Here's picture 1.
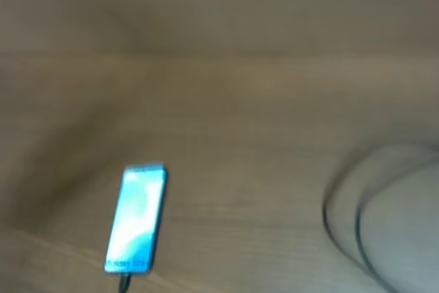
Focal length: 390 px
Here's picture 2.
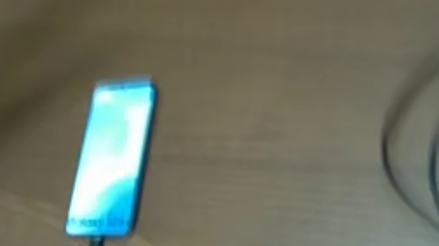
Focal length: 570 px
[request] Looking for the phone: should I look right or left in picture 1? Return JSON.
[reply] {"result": "left"}
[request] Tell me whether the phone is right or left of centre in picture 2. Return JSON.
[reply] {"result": "left"}
